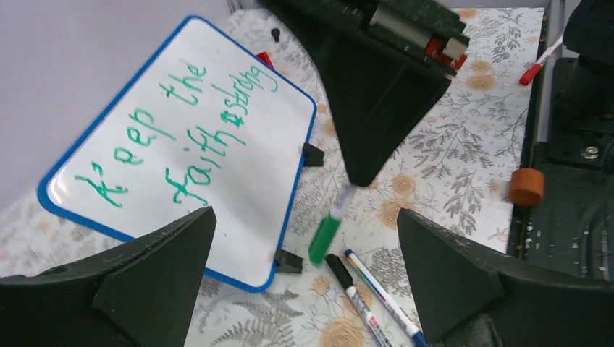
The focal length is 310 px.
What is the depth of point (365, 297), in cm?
30.2
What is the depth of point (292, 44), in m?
0.656
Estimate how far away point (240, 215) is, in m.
0.321
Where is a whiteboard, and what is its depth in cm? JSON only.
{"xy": [247, 209], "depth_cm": 32.8}
